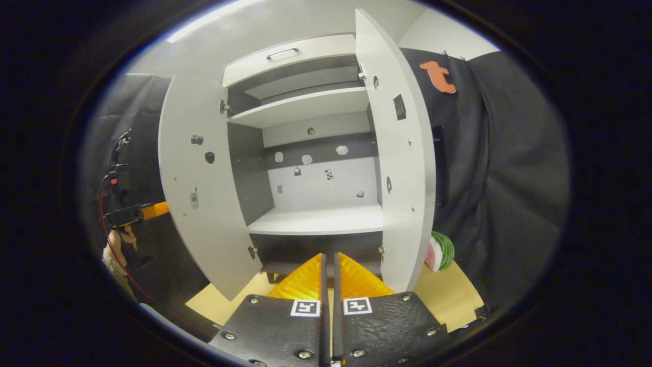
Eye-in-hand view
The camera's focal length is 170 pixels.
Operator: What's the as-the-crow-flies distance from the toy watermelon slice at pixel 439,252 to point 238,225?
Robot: The distance is about 77 cm.
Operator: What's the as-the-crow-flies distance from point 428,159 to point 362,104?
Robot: The distance is about 41 cm.
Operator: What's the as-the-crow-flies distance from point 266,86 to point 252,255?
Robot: The distance is about 69 cm.
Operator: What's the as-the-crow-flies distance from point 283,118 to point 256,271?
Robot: The distance is about 65 cm.
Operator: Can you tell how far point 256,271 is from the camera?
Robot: Maybe 50 cm.
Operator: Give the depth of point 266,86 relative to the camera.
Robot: 45 cm from the camera.
